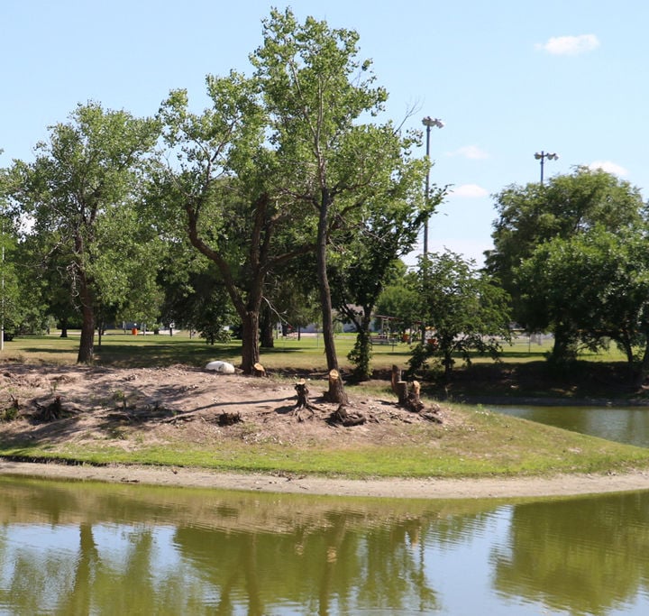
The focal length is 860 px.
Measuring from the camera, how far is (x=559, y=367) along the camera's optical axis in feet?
176

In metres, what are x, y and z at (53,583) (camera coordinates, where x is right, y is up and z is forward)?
(-3.90, -3.96, 12.40)

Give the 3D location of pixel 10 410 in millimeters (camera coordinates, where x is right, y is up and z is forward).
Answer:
(-9314, -3047, 25516)

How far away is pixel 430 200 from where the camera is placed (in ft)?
107

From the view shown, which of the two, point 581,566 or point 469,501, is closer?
point 581,566

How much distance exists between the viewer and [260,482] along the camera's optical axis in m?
20.7

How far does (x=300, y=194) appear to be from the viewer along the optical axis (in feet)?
93.2

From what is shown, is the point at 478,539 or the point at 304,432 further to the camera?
the point at 304,432

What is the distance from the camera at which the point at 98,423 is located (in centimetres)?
2480

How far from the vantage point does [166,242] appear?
1603 inches

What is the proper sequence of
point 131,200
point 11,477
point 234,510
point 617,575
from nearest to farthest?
point 617,575
point 234,510
point 11,477
point 131,200

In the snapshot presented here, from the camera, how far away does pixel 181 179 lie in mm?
30094

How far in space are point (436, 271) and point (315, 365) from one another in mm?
9215

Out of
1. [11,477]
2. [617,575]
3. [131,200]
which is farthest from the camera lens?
[131,200]

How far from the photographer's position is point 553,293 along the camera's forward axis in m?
51.6

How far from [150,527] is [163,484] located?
4461mm

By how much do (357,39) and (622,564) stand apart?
672 inches

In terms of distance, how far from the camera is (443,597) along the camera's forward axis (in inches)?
487

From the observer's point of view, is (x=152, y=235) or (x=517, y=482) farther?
(x=152, y=235)

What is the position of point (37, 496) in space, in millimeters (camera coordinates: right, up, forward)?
(-6239, -4094, 18703)

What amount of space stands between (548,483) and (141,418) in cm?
1151

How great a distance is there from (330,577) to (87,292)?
1174 inches

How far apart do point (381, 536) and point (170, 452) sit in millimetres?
8786
